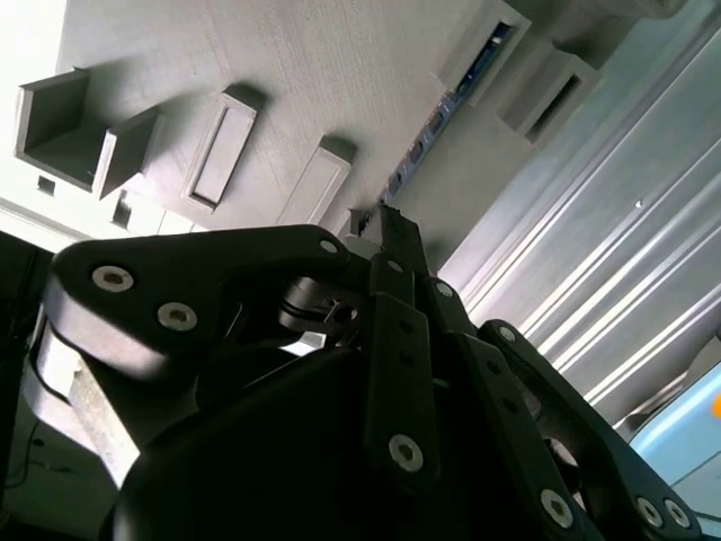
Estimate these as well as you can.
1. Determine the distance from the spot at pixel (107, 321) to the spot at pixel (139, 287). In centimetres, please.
0.9 cm.
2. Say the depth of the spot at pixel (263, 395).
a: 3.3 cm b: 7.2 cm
b: 7.2 cm
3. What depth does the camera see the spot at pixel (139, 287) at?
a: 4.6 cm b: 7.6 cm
b: 7.6 cm
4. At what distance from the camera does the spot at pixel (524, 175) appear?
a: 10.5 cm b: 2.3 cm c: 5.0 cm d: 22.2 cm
d: 22.2 cm
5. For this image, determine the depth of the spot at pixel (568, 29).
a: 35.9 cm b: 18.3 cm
b: 18.3 cm
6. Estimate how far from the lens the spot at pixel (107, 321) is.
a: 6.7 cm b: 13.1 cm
a: 6.7 cm
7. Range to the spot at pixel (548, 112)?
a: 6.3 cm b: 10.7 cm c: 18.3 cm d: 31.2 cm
c: 18.3 cm
